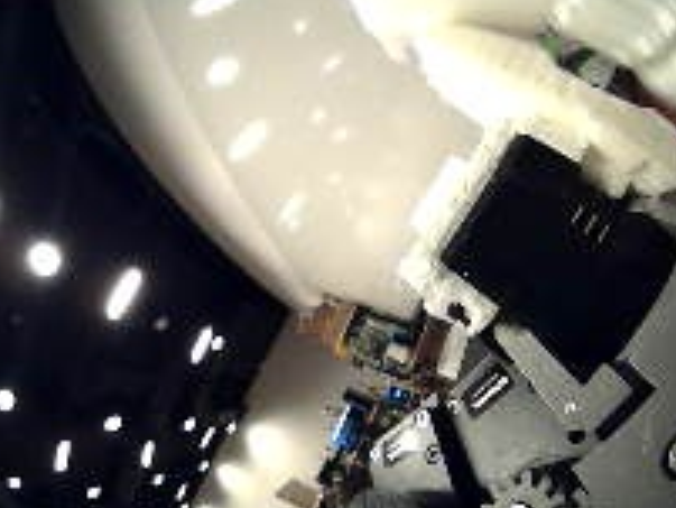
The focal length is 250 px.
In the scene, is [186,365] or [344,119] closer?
[344,119]

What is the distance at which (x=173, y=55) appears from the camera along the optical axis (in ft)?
2.537

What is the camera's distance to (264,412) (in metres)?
5.803

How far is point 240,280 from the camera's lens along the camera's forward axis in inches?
202.71

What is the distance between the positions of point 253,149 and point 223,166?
42.2 centimetres

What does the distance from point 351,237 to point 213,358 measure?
494.0cm

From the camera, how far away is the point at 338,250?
64.26 inches

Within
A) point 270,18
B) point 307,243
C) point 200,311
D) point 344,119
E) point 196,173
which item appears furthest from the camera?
point 200,311

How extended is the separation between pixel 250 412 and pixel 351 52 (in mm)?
7356

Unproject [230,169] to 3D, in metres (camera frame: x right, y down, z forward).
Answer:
(-0.645, -0.478, 1.414)

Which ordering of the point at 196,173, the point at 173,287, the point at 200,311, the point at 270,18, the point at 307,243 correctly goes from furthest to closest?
the point at 200,311 → the point at 173,287 → the point at 196,173 → the point at 307,243 → the point at 270,18

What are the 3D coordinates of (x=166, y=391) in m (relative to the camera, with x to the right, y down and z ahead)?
(-3.100, 2.526, 3.869)

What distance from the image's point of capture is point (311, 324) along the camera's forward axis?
2.643 meters

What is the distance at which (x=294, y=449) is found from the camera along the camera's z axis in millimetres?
5154

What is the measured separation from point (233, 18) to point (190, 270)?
415.4cm

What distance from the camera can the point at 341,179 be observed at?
1001mm

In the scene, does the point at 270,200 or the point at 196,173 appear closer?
the point at 270,200

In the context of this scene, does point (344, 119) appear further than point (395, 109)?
Yes

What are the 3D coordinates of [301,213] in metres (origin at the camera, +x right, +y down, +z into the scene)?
(-0.212, -0.224, 1.435)

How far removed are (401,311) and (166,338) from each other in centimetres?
385.9

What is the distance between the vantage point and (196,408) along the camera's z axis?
4.590m

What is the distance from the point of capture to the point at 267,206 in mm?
1585

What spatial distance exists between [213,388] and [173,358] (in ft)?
5.079
